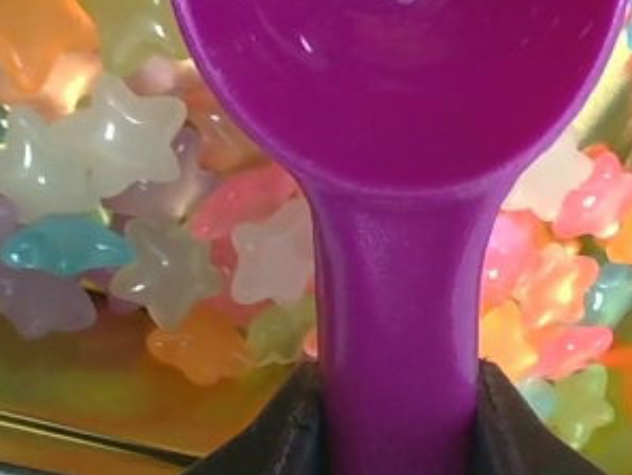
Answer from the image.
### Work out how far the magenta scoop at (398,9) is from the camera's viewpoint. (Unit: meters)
It's roughly 0.104 m from the lens.

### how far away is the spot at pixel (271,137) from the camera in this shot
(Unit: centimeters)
Somewhere near 10.2 cm.

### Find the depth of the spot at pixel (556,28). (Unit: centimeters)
Looks like 9.9 cm.

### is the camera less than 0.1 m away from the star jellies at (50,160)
No.

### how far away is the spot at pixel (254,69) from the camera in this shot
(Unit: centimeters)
Estimated at 10.2 cm.

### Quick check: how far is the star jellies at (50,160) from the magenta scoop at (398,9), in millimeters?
My estimate is 79 mm.

